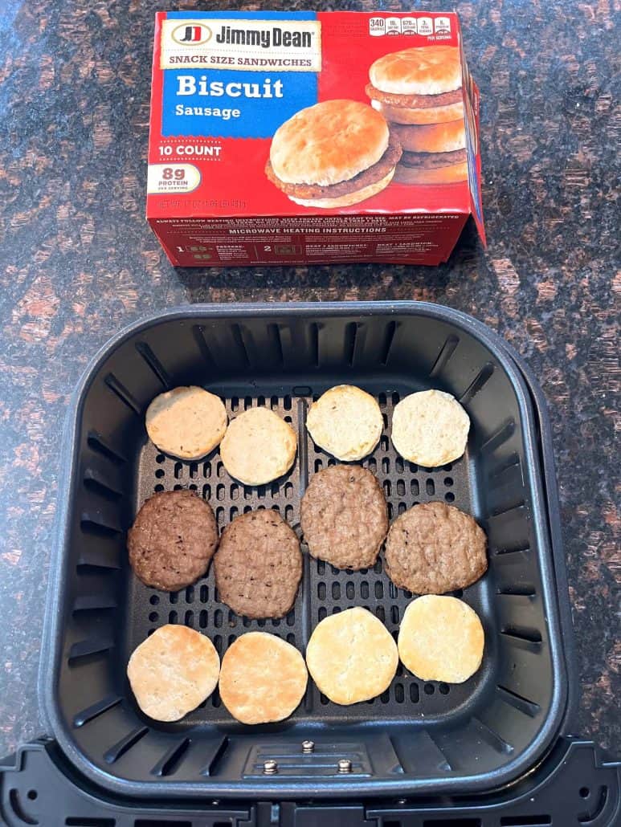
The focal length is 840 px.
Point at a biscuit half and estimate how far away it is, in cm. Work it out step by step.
Position in the image: (173, 672)
Endpoints: (144, 713), (199, 633)
Span in the image = sqrt((199 - 144)**2 + (713 - 633)**2) = 97 px
True span ~ 5.3 cm
Depth = focal length * true span / span in the image = 840 * 5.3 / 97 = 45.9 cm
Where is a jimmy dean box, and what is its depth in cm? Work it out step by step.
Position in the image: (311, 137)
Endpoints: (152, 137), (477, 140)
Span in the image = sqrt((477 - 152)**2 + (140 - 137)**2) = 325 px
True span ~ 17.3 cm
Depth = focal length * true span / span in the image = 840 * 17.3 / 325 = 44.7 cm
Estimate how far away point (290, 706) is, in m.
0.453
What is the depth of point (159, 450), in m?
0.485
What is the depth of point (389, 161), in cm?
44.0
